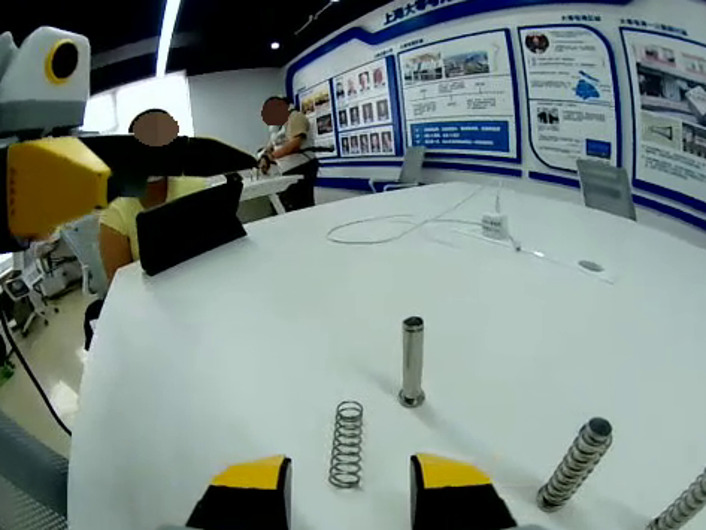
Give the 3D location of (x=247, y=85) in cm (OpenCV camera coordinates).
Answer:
(-153.6, -272.3, 395.4)

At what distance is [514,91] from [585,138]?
0.601 m

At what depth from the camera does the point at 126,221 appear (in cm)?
76.9

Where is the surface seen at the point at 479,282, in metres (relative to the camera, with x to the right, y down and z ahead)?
(0.141, 0.017, 0.330)

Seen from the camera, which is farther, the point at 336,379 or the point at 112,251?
the point at 112,251

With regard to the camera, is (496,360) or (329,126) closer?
(496,360)

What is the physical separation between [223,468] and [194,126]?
15.257 ft

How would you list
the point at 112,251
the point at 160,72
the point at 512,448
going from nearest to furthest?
the point at 512,448
the point at 112,251
the point at 160,72

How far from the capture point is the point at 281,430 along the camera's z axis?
165 mm

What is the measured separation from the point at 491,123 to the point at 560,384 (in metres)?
2.364

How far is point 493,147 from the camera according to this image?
209.1cm

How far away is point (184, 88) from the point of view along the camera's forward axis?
136.27 inches

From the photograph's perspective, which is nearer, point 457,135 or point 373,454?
point 373,454

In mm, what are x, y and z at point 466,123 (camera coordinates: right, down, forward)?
(885, -1154, 2211)

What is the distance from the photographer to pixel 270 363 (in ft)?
0.752

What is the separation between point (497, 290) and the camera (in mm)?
308

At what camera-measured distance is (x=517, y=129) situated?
1.875 meters

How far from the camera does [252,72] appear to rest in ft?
12.949

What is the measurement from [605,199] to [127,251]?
5.979ft

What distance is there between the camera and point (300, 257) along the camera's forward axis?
1.507 ft

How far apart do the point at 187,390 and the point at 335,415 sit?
0.395 ft

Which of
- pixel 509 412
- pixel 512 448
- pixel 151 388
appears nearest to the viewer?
pixel 512 448

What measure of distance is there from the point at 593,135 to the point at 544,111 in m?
0.377
